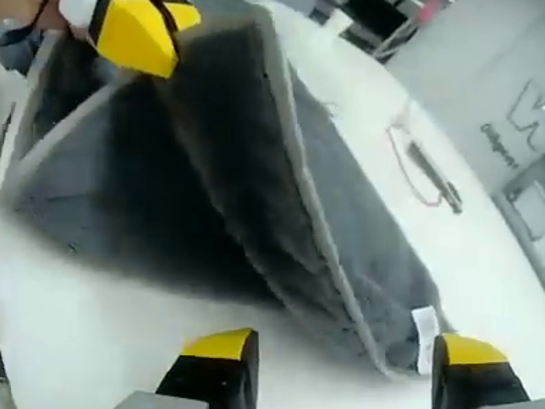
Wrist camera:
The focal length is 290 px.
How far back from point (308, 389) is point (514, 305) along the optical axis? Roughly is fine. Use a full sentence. Along the viewing axis, point (514, 305) lies beyond point (308, 389) by 25 cm.
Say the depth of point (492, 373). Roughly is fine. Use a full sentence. The range from the camera to point (492, 373) is 6 cm.
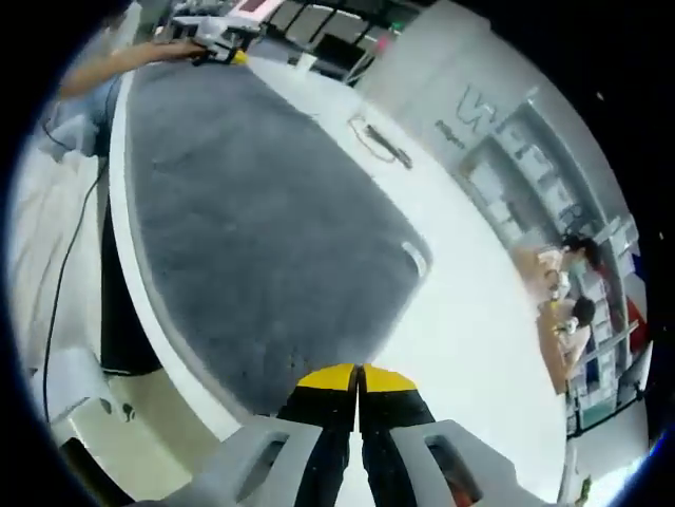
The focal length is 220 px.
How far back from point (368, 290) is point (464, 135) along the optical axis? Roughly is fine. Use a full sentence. Along the viewing axis, point (464, 135) lies beyond point (368, 290) by 165 cm.
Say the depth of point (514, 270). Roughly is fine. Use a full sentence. The range from the camera to point (514, 270) is 85 cm.
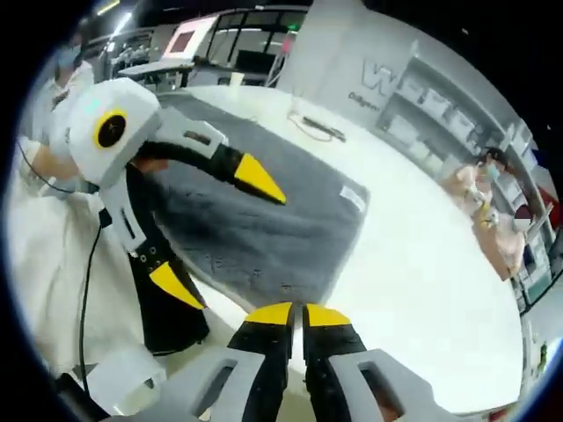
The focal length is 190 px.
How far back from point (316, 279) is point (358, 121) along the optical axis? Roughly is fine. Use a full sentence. Along the viewing axis, point (358, 121) lies beyond point (316, 279) by 196 cm.
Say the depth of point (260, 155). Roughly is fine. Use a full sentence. The range from the camera to point (260, 155) is 31 cm.
